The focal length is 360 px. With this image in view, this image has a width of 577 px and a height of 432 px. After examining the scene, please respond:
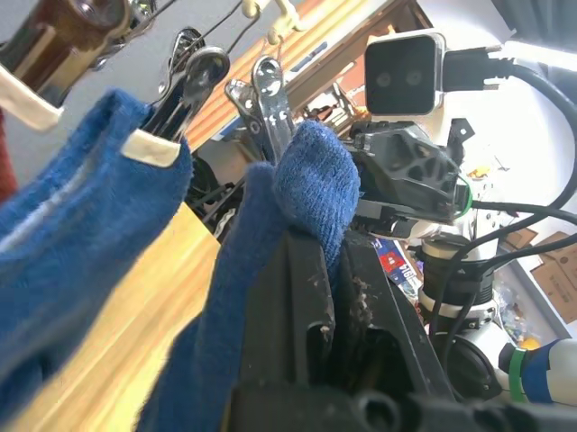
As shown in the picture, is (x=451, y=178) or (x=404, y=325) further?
(x=451, y=178)

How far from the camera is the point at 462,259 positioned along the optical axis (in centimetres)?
29.4

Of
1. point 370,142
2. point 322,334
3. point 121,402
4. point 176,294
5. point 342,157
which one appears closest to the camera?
point 322,334

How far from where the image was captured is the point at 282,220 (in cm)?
9.0

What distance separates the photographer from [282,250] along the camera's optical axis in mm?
77

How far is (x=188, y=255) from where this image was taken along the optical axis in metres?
0.523

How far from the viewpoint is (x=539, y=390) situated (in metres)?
0.278

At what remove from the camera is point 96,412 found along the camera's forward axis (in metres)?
0.278

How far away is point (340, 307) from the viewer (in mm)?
71

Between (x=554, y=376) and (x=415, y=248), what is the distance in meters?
0.143

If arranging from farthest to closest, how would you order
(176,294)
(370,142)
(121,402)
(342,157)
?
(176,294)
(121,402)
(370,142)
(342,157)

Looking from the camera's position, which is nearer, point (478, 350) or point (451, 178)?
point (451, 178)

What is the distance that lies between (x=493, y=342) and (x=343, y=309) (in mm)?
317

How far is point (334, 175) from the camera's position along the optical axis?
0.284 ft

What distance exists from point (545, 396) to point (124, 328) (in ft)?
1.245

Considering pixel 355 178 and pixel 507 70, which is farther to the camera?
pixel 507 70

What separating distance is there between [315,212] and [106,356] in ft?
1.048

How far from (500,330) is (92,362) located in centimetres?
36.9

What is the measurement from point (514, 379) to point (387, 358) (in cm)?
31.6

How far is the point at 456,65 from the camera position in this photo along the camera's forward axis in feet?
0.618

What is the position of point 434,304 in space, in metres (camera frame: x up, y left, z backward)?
(-0.084, -0.136, -0.328)

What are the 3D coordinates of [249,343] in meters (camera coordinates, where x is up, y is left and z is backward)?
(-0.022, 0.007, -0.060)

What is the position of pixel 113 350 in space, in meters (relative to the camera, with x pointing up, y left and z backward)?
(-0.127, 0.165, -0.328)
